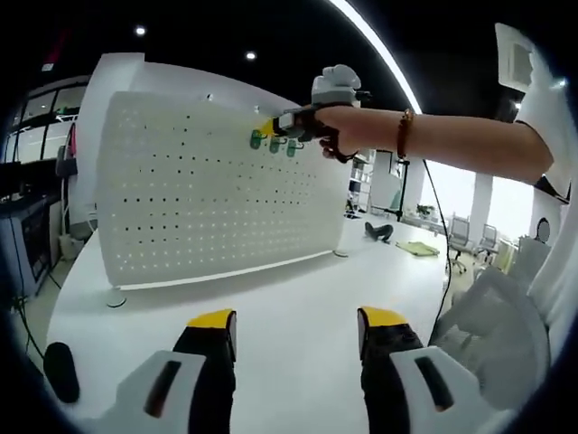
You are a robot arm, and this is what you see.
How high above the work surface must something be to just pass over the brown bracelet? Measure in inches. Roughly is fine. 14 in
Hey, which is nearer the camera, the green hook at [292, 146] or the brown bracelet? the brown bracelet
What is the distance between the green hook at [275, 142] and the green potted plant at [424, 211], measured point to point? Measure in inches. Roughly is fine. 158 in
